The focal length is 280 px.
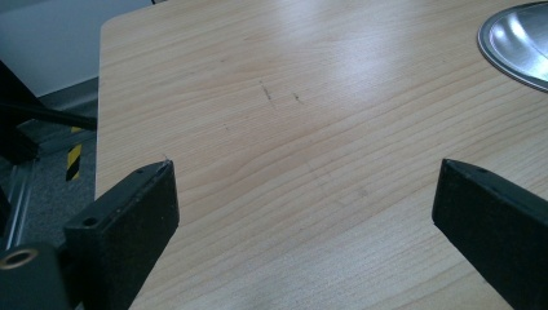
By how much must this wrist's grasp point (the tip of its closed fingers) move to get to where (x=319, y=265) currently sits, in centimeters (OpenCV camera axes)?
(1.6, 5.5, 4.6)

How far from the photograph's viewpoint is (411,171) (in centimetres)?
18.5

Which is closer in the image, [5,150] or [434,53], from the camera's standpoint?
[434,53]

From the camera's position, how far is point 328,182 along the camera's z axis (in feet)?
0.622

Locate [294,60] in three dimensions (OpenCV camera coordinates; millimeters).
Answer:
(19, -93, 275)

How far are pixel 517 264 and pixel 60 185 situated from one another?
1.297 meters

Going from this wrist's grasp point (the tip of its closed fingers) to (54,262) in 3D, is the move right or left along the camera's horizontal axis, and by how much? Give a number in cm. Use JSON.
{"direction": "left", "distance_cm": 5.3}

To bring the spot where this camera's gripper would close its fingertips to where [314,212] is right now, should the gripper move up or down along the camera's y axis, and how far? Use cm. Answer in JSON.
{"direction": "down", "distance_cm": 2.9}

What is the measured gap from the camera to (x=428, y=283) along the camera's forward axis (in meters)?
0.146

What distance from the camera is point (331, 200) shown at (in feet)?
0.595

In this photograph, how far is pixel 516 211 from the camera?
0.204 ft

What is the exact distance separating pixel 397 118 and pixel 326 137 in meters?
0.057

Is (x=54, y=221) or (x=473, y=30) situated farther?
(x=54, y=221)

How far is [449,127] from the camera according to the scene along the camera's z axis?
202 millimetres

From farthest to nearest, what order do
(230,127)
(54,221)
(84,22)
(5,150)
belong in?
(84,22) > (5,150) > (54,221) > (230,127)

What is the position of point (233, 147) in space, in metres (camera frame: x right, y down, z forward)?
(-0.032, -0.006, 0.219)

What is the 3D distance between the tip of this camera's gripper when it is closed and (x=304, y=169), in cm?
8.6

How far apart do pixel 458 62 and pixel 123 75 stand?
1.079ft

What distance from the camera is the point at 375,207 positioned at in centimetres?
17.4

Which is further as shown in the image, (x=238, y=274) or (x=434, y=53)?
(x=434, y=53)

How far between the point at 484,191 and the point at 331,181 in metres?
0.120

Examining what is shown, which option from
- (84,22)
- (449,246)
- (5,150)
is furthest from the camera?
(84,22)

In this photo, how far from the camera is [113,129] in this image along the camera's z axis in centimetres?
25.2

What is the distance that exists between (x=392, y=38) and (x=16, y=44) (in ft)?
4.810

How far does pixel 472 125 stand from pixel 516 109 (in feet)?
0.119

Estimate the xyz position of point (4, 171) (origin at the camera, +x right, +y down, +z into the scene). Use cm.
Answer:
(-107.9, 6.4, 111.5)

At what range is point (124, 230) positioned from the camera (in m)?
0.068
